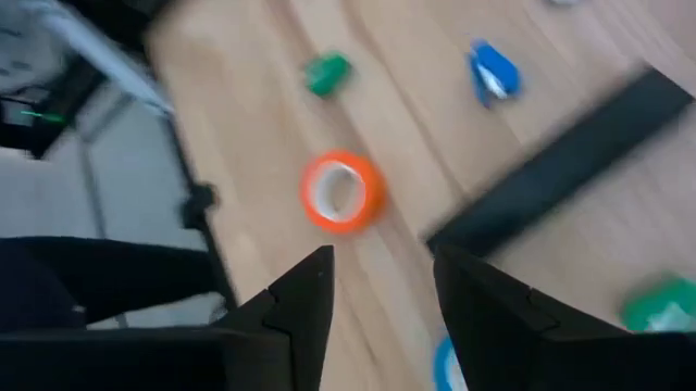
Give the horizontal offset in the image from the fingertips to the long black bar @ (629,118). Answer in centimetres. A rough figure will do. For the long black bar @ (629,118): 12 cm to the right.
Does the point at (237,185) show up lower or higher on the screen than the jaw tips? The point at (237,185) is higher in the image.
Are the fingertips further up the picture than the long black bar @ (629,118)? No.
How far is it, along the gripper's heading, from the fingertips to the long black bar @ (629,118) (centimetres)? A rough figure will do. 7 cm ahead.
